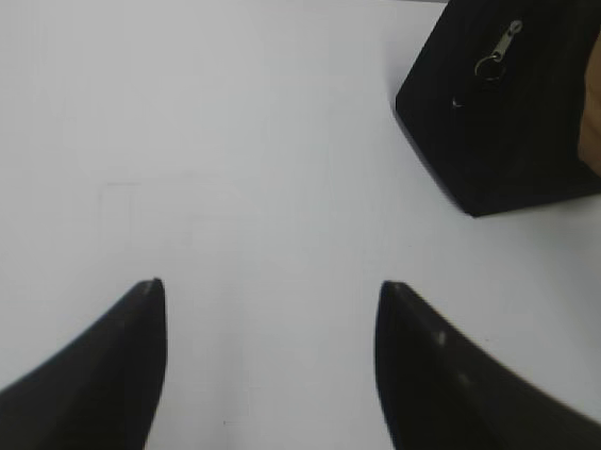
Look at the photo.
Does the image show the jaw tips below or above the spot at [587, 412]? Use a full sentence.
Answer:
In the image, the jaw tips are above the spot at [587, 412].
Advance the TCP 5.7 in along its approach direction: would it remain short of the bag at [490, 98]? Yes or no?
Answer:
yes
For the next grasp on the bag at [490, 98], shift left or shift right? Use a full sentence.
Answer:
In the photo, the bag at [490, 98] is found to the right of the gripper.
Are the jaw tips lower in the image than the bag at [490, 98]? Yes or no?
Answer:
Yes.
